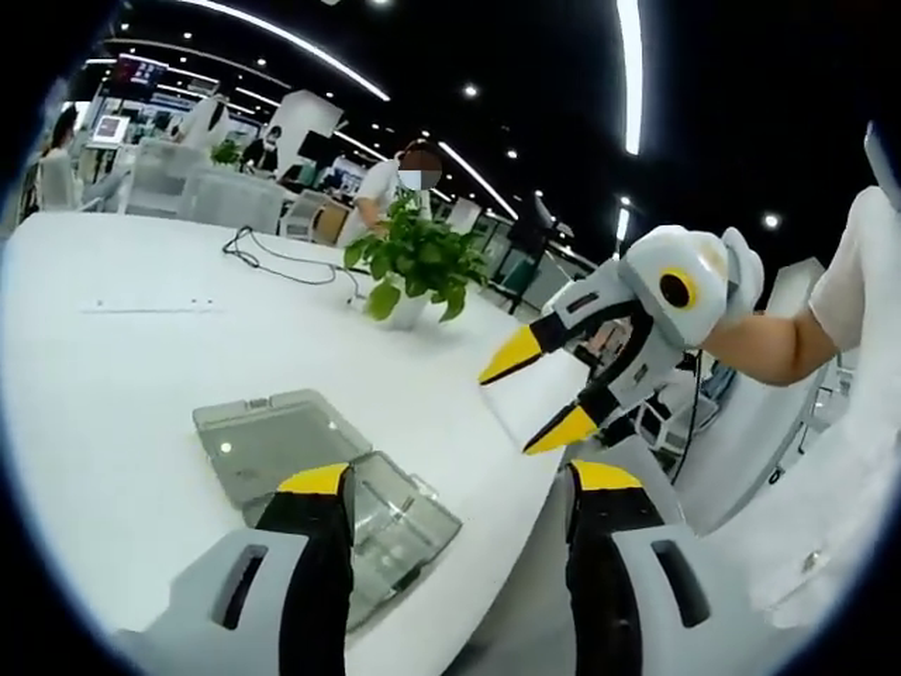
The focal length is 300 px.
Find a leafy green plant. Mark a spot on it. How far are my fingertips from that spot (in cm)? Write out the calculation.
Where the fingertips would meet: at (465, 474), depth ≈ 11.6 cm
Leafy green plant: at (420, 257), depth ≈ 63.8 cm
Forward = object depth - fingertip depth = 63.8 - 11.6 = 52.2 cm
Right of the fingertips ≈ -8.5 cm
Down from the fingertips ≈ -23.4 cm
Straight-line distance = √(forward² + right² + down²) = √(52.2² + (-8.5)² + (-23.4)²) = 57.8 cm
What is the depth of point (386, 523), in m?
0.242
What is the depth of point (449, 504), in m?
0.306
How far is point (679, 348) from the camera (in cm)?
16.1
